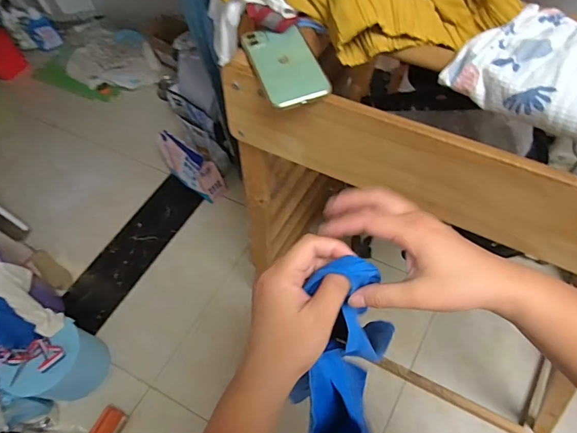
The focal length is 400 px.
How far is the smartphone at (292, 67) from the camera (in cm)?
49.4
